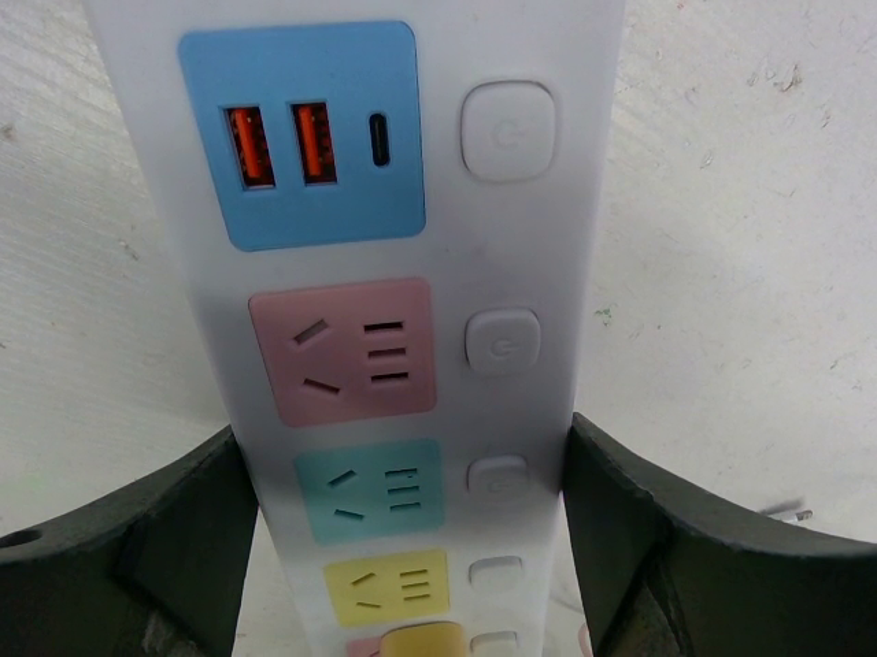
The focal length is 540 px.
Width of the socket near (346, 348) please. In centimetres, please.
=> 3.3
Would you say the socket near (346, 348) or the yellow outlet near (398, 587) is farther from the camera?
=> yellow outlet
